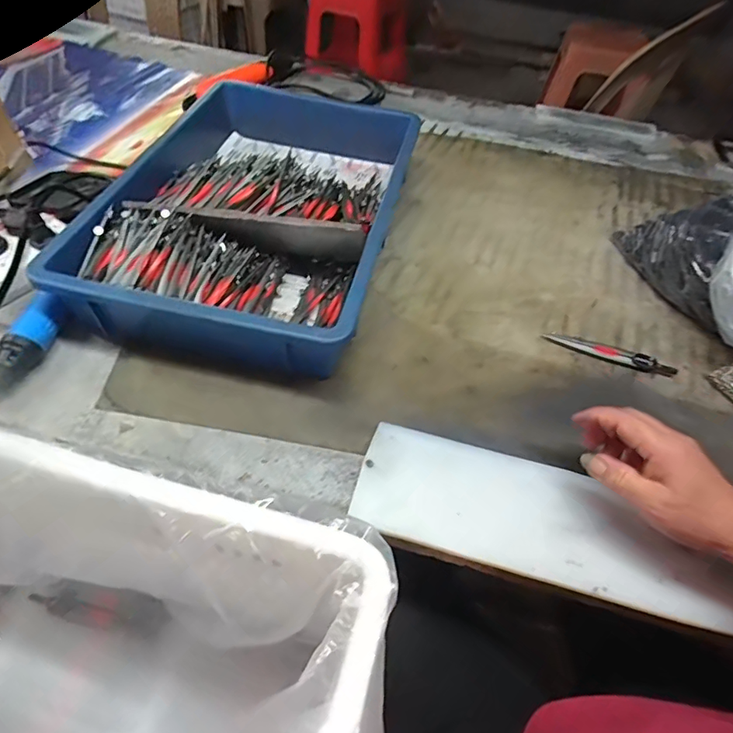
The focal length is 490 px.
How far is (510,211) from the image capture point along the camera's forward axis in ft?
2.176

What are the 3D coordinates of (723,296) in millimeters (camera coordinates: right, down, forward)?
(342, -67, 465)

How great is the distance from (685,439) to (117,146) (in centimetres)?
77.6

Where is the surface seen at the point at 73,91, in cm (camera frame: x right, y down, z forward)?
(-48.1, -45.1, 79.8)

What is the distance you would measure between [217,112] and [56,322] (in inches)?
15.45

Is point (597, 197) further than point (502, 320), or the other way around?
point (597, 197)

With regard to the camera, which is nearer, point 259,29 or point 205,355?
point 205,355

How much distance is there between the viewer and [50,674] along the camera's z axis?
1.348 feet

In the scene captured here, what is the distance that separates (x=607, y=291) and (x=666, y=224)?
0.350 ft

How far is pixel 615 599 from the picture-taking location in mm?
346

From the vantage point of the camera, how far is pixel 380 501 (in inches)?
15.06

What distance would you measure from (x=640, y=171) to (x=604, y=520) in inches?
24.37

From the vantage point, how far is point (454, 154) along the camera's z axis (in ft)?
2.460

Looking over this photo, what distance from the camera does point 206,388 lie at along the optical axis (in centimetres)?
44.4

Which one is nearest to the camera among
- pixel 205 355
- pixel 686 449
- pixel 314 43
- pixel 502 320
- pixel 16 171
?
pixel 686 449

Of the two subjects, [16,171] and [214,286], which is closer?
[214,286]

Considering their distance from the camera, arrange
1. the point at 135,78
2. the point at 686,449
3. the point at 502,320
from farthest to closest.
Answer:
1. the point at 135,78
2. the point at 502,320
3. the point at 686,449

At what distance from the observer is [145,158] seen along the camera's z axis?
1.823 feet

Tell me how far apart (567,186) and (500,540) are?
0.575 m

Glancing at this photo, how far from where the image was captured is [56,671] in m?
0.413

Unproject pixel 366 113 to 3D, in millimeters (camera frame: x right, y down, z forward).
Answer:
(1, -347, 669)

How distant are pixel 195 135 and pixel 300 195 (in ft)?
0.652

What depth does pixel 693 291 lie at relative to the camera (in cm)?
52.4
